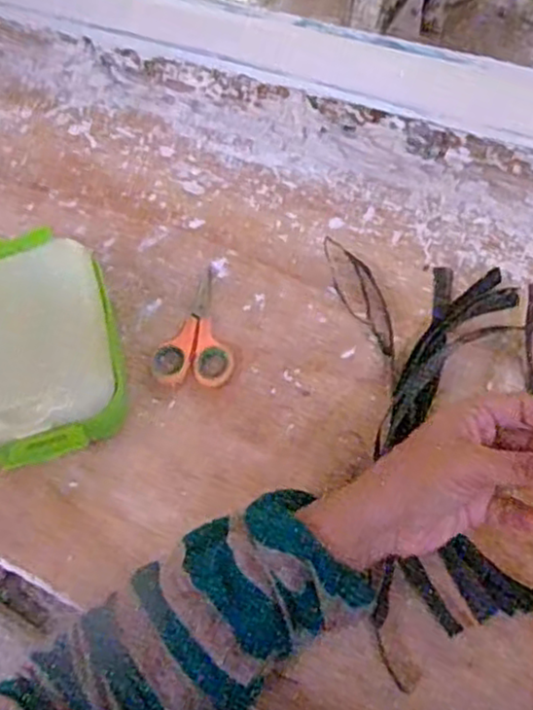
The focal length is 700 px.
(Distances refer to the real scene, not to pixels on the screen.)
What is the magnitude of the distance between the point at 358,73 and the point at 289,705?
56.2 cm

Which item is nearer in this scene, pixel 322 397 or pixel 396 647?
pixel 396 647

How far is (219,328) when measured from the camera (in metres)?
0.556

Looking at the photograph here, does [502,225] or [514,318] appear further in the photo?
[502,225]

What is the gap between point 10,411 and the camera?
46.5 centimetres

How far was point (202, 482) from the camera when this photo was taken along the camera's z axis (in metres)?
0.493

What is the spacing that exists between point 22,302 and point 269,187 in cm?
26.0

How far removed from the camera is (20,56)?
79.2 cm

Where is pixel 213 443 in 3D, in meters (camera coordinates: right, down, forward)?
(-0.039, 0.065, 0.507)

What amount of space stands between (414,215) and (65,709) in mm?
464

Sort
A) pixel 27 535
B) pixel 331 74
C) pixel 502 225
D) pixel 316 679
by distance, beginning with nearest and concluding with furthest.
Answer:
pixel 316 679 < pixel 27 535 < pixel 502 225 < pixel 331 74

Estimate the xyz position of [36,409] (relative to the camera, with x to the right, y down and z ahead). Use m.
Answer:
(-0.155, 0.037, 0.468)

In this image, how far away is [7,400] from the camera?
18.49 inches

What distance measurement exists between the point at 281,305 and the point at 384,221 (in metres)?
0.129

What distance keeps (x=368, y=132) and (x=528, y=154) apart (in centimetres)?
15.2

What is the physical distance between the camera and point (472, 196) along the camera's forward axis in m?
0.621

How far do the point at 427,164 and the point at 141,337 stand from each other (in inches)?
12.22

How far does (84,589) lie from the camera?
462 mm

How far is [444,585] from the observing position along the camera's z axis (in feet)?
1.412

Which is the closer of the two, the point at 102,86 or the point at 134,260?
the point at 134,260

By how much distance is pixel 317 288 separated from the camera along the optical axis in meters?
0.580

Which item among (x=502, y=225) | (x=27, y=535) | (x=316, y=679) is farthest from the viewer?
(x=502, y=225)

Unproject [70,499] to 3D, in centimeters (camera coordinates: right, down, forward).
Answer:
(-13.7, 10.1, 48.7)
